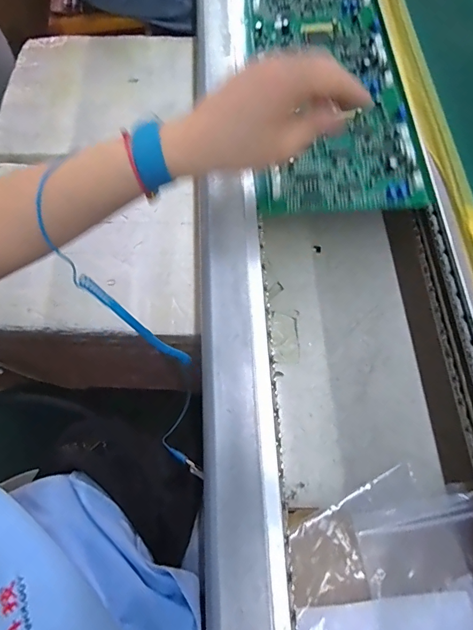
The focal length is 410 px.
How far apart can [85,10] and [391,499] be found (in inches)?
41.42

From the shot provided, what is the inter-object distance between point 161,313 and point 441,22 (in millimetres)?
472

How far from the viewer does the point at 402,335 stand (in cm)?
42.5

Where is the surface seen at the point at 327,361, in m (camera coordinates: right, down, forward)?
(0.089, 0.044, 0.414)

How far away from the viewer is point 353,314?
431 mm

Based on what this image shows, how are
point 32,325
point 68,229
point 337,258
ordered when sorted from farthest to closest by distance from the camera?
point 32,325 > point 337,258 > point 68,229

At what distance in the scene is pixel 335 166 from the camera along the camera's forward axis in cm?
36.7

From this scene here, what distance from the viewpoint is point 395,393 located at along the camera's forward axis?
0.405 m

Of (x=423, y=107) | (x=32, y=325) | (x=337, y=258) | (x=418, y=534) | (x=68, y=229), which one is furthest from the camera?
(x=32, y=325)

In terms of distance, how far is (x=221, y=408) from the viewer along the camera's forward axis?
0.287m

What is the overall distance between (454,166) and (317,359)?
0.690 ft

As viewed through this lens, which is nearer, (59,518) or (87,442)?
(59,518)

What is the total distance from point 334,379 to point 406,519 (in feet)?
0.403

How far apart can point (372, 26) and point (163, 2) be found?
57.3 cm

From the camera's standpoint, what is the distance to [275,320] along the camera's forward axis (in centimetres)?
42.5

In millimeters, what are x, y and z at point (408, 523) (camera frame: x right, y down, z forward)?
(132, 159, 338)

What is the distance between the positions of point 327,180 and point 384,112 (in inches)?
3.71

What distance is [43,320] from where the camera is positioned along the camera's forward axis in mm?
561

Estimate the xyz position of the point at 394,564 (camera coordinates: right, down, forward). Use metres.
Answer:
(0.121, 0.190, 0.340)

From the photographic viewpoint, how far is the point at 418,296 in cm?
42.9

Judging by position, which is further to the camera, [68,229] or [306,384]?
[306,384]

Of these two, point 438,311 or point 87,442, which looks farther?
point 87,442

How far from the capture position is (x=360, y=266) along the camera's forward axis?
44.6cm
